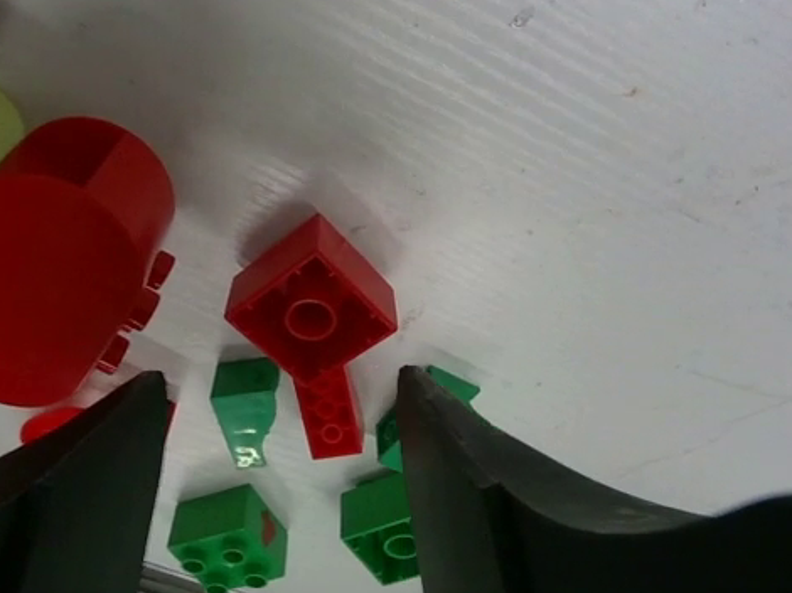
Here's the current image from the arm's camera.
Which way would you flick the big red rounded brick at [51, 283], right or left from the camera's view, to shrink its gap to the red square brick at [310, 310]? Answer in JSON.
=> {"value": "right"}
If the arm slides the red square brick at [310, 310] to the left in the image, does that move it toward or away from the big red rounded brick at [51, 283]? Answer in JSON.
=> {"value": "toward"}
